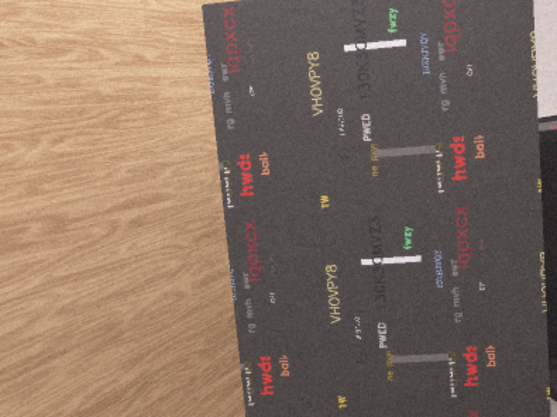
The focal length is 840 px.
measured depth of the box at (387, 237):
47 centimetres.
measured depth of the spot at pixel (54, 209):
81 centimetres.
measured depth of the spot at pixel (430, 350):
47 centimetres.
